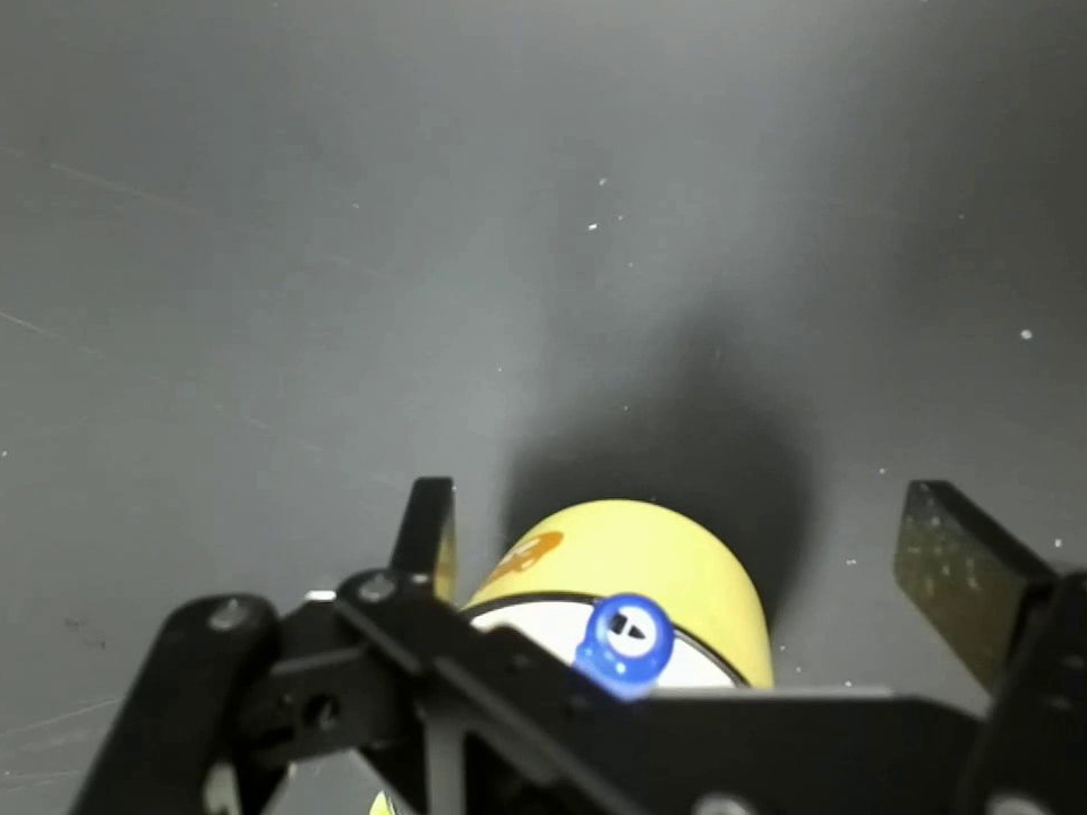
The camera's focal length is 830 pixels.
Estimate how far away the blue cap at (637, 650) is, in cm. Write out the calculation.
True span ≈ 1.6 cm
Opposite edges: (589, 621), (664, 666)
Span in the image = √((664 - 589)² + (666 - 621)²) = 87 px
Distance = focal length · true span / span in the image = 830 · 1.6 / 87 = 15.3 cm
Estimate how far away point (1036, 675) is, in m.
0.090
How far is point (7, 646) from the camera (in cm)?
33.9
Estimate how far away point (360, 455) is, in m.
0.279
